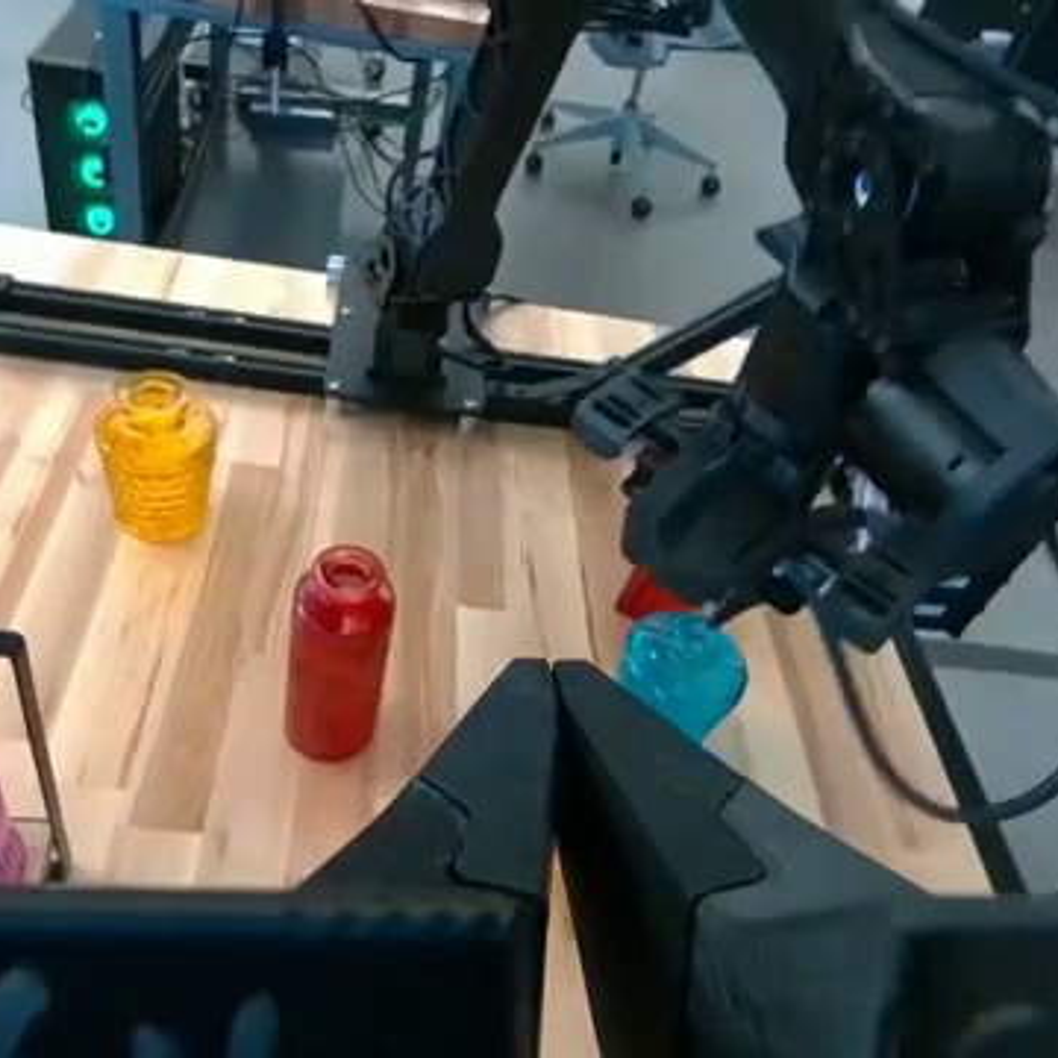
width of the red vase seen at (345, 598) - 47 mm
